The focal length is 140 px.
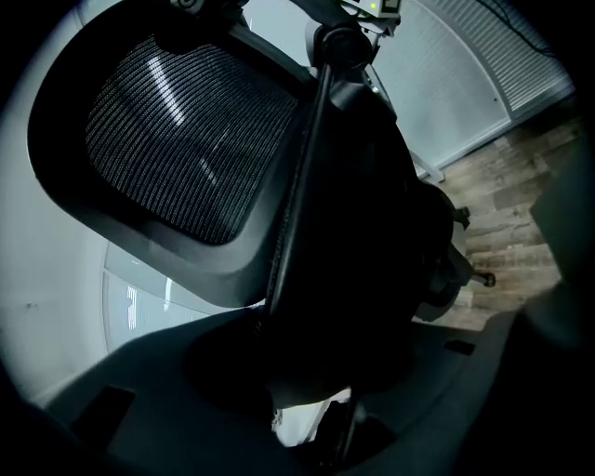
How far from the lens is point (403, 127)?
57.2 cm

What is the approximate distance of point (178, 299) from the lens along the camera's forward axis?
73.9cm

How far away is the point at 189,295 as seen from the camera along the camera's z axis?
76.3cm

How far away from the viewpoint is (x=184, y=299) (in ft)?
2.458
